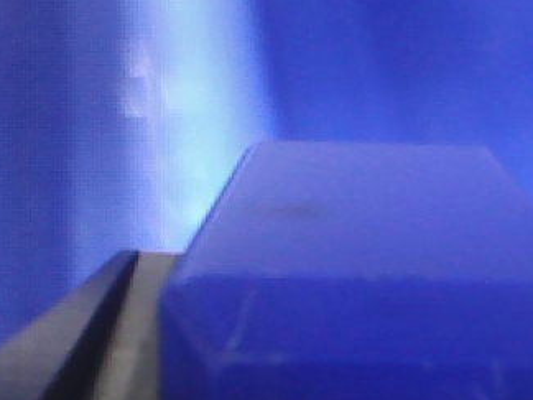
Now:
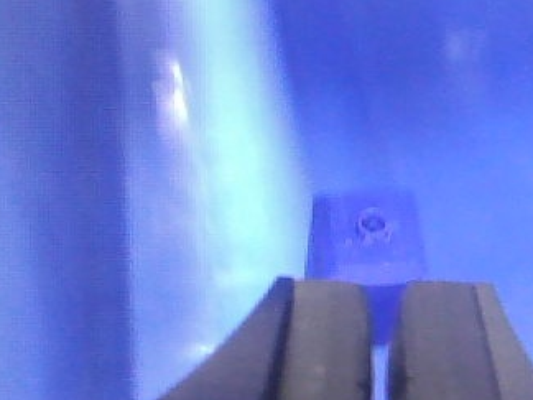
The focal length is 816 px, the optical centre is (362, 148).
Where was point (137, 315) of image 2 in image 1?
hidden
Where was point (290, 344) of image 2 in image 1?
on the gripper
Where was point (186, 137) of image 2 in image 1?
[141, 141]
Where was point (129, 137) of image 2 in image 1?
[67, 141]
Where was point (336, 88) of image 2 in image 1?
[332, 69]
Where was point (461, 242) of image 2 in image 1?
hidden
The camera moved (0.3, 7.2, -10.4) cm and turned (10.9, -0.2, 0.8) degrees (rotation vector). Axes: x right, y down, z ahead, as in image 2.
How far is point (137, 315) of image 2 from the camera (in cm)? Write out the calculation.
Match in image 1: hidden, so can't triangulate
Depth: about 39.1 cm
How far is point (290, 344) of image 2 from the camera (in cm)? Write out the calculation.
Match in image 1: it moves with the camera, so can't triangulate
Depth: about 9.9 cm
